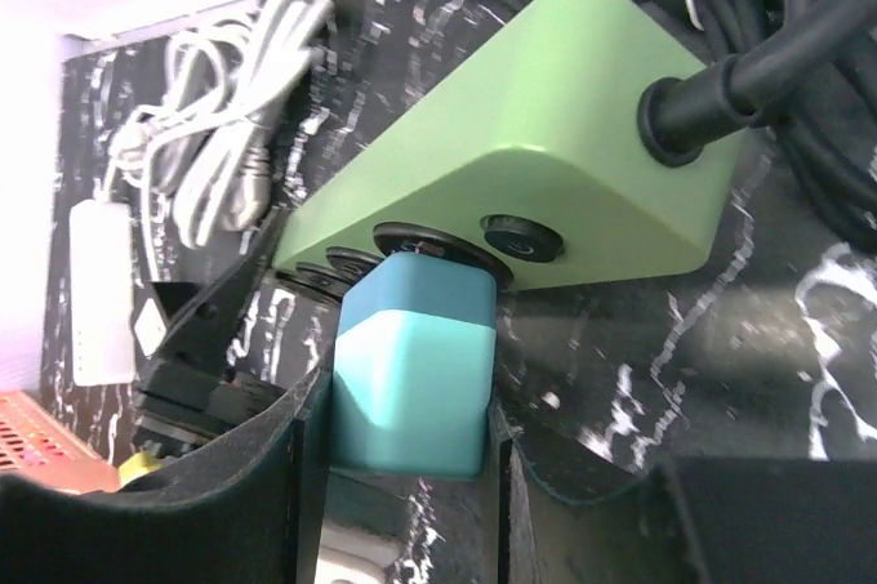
**Question:** Which one's further back, the teal cube-shaped plug or the green plastic power strip?
A) the green plastic power strip
B) the teal cube-shaped plug
**Answer:** B)

**Question:** I'm about to grab the teal cube-shaped plug. How wide is it?
A) 3.8 cm
B) 5.9 cm
C) 2.5 cm
D) 1.6 cm
**Answer:** A)

